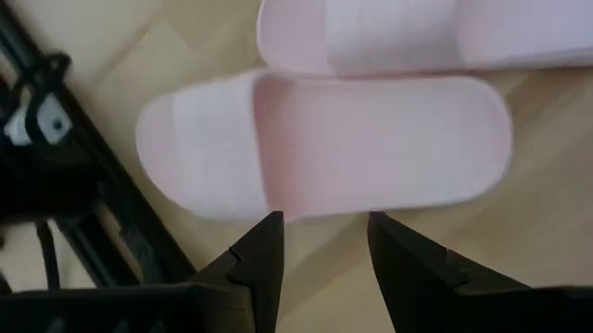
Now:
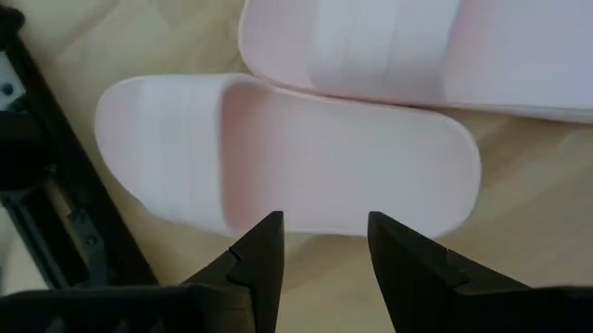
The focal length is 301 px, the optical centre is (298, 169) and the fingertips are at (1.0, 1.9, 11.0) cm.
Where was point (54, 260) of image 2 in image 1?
[109, 275]
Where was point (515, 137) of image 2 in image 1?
[540, 89]
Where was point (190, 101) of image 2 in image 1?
[222, 103]
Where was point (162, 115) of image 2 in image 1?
[197, 118]
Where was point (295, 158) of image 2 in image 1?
[326, 144]
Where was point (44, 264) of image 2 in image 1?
[100, 278]
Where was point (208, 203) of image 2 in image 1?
[253, 196]
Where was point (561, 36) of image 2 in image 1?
out of view
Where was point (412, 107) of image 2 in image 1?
[434, 75]
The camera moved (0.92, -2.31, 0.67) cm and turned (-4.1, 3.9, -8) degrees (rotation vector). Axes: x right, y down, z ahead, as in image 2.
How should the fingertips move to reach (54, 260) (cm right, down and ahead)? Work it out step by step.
In image 1: (109, 275)
Lens distortion: small
Corrected for the turn = (109, 275) rotated by (4.1, -3.9, 8) degrees = (71, 227)
Shift in y = 227 - 260 = -33 px
Pixels from centre = 227 - 169 = 58 px
Depth = (focal length · move down - pixels from centre · move ahead) / shift = (301 · (-2.31) - 58 · 0.67) / (-33) = (-695.31 - 38.86) / (-33) = -734.17 / (-33) = 22.2 cm
Right of the camera ≈ -18.3 cm
Down from the camera ≈ 6.8 cm
From the fingertips = (right, down, depth) - fingertips = (-18.3, 6.8, 22.2) - (1.0, 1.9, 11.0) = (-19.3, 4.9, 11.2) cm
If I closed now, would that point be between the fingertips? no
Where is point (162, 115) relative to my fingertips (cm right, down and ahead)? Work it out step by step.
In image 1: (197, 118)
Lens distortion: small
Corrected for the turn = (197, 118) rotated by (4.1, -3.9, 8) degrees = (182, 78)
Shift in y = 78 - 115 = -37 px
Pixels from centre = 78 - 169 = -91 px
Depth = (focal length · move down - pixels from centre · move ahead) / shift = (301 · (-2.31) - (-91) · 0.67) / (-37) = (-695.31 - (-60.97)) / (-37) = -634.34 / (-37) = 17.1 cm
Right of the camera = (x - centre x) · depth / focal length = (162 - 298) · 17.1 / 301 = -7.7 cm
Down from the camera = (y - centre y) · depth / focal length = (115 - 169) · 17.1 / 301 = -3.1 cm
From the fingertips = (right, down, depth) - fingertips = (-7.7, -3.1, 17.1) - (1.0, 1.9, 11.0) = (-8.7, -5.0, 6.1) cm
If I closed now, would that point be between the fingertips? no
